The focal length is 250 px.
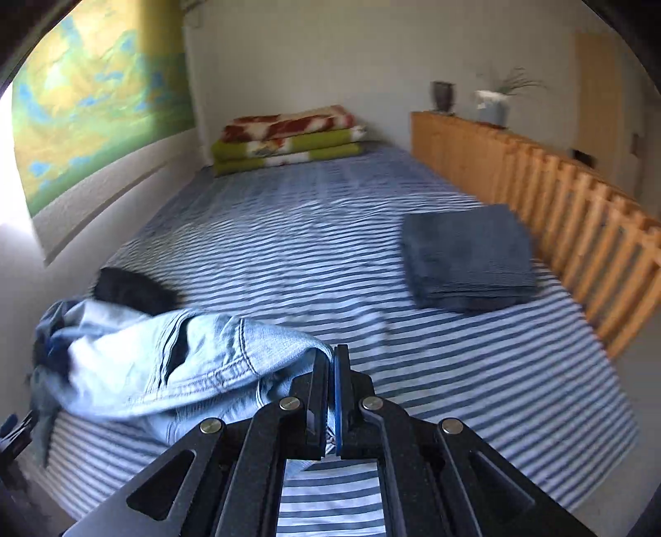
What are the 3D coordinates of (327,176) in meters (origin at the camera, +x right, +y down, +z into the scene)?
(-0.019, -0.480, 1.038)

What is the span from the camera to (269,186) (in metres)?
1.02

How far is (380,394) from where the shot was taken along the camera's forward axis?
12.66 inches

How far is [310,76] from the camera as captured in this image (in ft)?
4.12

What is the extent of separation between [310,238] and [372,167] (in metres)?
0.68

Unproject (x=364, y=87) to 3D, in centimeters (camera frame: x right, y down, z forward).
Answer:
(22.1, -134.5, 132.6)

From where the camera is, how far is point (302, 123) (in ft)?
3.77

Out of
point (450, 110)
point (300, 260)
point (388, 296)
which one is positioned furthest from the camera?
point (450, 110)

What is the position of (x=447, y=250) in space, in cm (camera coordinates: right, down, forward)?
(22.2, -7.0, 45.0)

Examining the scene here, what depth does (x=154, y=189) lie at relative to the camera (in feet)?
3.21

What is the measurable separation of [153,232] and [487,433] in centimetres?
114.9

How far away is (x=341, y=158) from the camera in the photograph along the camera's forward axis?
4.127 ft

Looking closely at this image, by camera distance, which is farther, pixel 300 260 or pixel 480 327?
pixel 300 260

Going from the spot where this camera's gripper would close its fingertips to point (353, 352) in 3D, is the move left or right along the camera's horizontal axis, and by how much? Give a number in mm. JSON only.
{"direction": "right", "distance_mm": 31}

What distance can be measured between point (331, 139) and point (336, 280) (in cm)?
103.6

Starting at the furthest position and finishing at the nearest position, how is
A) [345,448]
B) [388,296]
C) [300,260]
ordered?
[300,260] > [388,296] > [345,448]

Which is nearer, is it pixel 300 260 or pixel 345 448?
pixel 345 448

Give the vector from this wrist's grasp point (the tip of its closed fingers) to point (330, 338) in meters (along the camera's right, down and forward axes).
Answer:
(-0.003, 0.046, 0.274)

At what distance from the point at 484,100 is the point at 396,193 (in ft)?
1.81

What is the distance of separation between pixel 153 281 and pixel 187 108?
1448mm

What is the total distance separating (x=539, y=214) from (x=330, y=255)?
0.57 meters

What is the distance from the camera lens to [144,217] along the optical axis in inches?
36.40

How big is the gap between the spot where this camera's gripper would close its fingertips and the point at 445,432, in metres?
0.08

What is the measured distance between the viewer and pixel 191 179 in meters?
1.38

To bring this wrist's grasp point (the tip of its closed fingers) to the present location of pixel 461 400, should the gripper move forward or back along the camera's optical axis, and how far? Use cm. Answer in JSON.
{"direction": "forward", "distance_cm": 16.6}

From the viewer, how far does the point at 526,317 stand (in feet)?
1.24
